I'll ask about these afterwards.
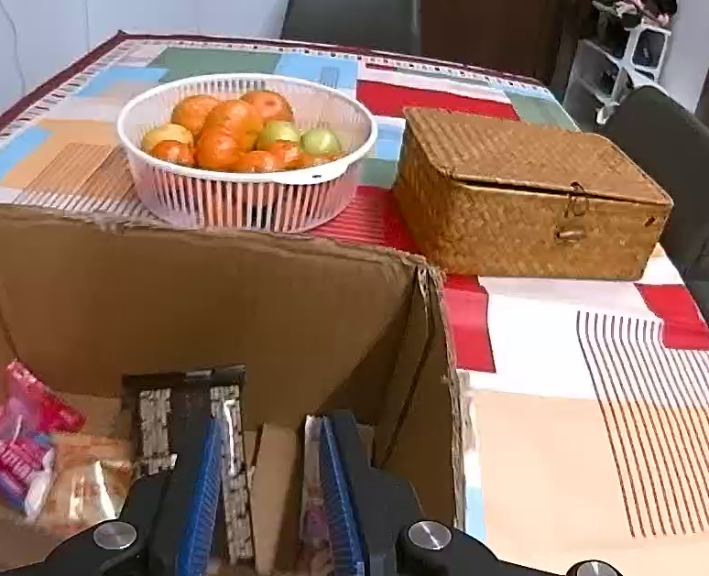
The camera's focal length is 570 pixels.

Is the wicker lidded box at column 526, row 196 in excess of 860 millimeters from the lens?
no
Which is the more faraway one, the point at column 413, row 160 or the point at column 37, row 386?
It would be the point at column 413, row 160.
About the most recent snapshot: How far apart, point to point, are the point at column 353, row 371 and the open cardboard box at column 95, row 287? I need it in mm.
approx 137 millimeters
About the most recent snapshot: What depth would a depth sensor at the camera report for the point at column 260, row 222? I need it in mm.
About 478 millimeters.
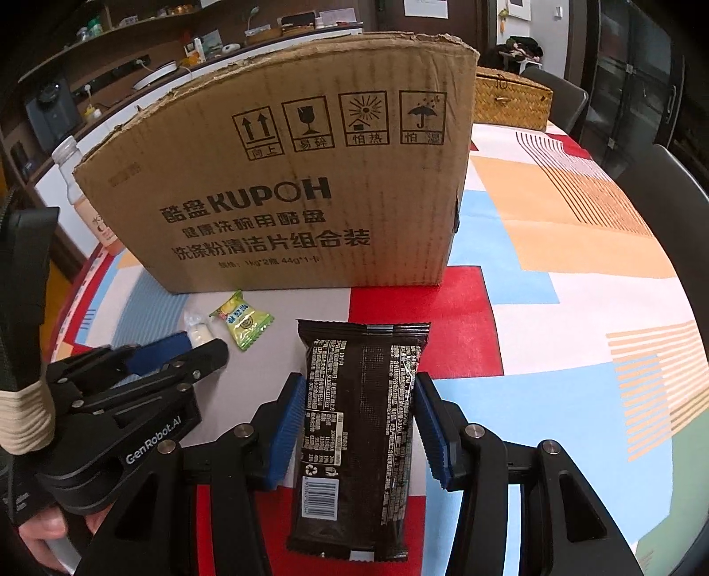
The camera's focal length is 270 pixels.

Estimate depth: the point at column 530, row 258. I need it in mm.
Roughly 188 millimeters from the viewpoint.
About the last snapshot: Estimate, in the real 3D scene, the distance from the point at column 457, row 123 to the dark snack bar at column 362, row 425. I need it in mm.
Roughly 126 millimeters in a straight line.
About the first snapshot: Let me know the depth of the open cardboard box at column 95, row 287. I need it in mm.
I'd estimate 257 millimeters.
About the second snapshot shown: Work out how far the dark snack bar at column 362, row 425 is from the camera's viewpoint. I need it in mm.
Approximately 106 millimeters.
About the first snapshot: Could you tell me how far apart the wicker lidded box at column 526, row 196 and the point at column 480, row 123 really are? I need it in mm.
I get 130 millimeters.
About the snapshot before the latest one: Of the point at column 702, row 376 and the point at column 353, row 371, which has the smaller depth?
Looks like the point at column 353, row 371.
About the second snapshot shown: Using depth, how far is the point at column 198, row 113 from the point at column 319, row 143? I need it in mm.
About 53 millimeters apart.
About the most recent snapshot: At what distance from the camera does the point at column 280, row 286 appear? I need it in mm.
189 millimeters.
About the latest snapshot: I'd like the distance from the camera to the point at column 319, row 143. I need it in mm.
Roughly 93 millimeters from the viewpoint.
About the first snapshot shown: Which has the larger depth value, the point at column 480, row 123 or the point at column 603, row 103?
It's the point at column 603, row 103.
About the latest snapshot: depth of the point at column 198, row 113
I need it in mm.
Looks like 75 millimeters.
